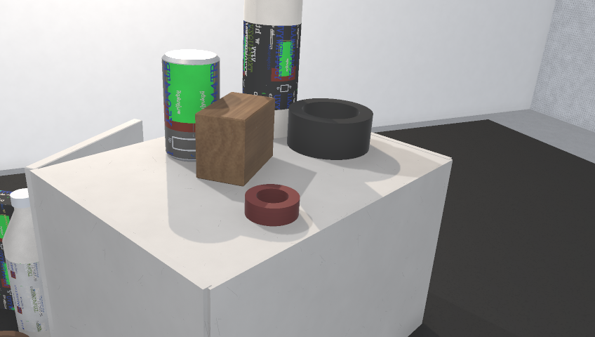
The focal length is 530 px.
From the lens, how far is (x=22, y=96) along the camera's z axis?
8.342ft

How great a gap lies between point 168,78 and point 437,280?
22.41 inches

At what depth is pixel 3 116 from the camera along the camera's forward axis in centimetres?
254.0

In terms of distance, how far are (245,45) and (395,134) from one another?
0.96 metres

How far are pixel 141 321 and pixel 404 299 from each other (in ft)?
1.20

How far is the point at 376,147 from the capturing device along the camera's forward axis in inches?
28.16

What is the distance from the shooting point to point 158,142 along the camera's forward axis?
0.69 meters

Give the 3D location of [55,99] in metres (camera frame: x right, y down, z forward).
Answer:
(-1.191, -0.340, 2.614)

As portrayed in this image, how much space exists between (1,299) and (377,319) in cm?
53.5

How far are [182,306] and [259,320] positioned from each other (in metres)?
0.07

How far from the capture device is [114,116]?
2778mm

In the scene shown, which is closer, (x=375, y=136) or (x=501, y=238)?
(x=375, y=136)

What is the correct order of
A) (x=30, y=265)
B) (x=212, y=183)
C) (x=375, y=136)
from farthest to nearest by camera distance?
(x=375, y=136), (x=30, y=265), (x=212, y=183)

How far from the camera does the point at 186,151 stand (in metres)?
0.62

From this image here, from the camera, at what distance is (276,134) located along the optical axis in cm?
72.5

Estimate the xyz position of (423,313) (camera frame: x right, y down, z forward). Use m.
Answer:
(0.186, 0.215, 0.788)

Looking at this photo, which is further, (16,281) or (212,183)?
(16,281)

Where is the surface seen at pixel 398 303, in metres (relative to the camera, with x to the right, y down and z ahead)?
(0.133, 0.178, 0.702)

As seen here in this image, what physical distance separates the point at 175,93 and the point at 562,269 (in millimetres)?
759

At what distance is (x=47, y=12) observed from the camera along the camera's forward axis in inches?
96.75

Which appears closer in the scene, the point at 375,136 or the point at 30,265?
the point at 30,265

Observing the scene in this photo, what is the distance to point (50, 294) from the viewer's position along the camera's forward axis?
64.4 centimetres

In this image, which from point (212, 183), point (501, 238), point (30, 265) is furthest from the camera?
point (501, 238)
